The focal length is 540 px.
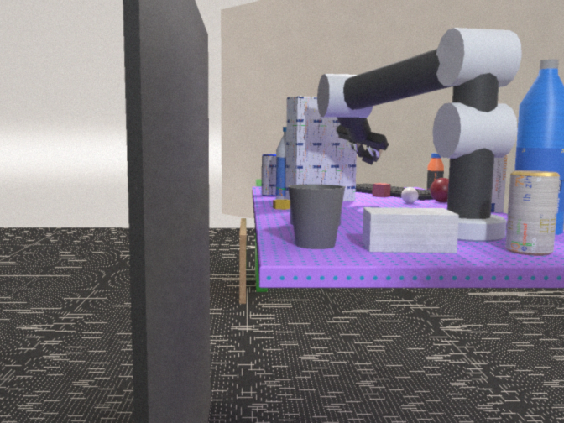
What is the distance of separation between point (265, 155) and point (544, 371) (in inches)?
63.87

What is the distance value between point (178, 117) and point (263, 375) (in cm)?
147.5

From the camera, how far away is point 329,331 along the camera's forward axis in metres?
2.764

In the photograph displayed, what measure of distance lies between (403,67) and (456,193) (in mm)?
264

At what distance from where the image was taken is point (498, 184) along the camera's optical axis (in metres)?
1.276

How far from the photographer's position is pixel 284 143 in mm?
1435

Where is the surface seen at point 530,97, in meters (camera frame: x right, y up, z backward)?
(0.444, 0.204, -0.994)

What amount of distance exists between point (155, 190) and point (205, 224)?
0.938 metres

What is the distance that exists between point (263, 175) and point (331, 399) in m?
0.965

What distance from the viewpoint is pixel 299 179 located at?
4.546 feet

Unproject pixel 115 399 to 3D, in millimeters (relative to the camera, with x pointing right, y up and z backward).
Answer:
(-622, -700, -2002)

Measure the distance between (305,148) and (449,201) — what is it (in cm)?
50.1

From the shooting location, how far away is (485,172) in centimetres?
92.9

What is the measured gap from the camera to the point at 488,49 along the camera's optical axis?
891 millimetres

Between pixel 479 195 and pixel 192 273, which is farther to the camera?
pixel 192 273

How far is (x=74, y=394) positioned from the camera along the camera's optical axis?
6.649ft

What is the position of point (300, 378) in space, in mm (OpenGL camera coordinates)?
(72, -680, -2210)

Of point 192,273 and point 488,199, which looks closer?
point 488,199

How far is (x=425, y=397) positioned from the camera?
2079 millimetres

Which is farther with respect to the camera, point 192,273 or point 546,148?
point 192,273

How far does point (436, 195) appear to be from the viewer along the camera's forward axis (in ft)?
4.749
